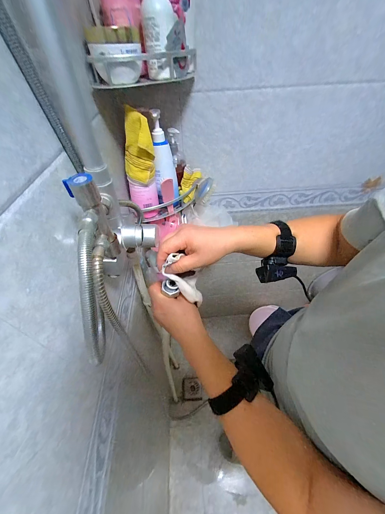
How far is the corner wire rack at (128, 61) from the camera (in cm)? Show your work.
Edge pixels: (90, 73), (196, 66)
Physical size ~ 19.2 cm
Apparent size = sqrt((196 - 90)**2 + (73 - 66)**2) = 106 px
Focal length ~ 210 px
Depth = focal length * physical size / apparent size = 210 * 19.2 / 106 = 38.0 cm
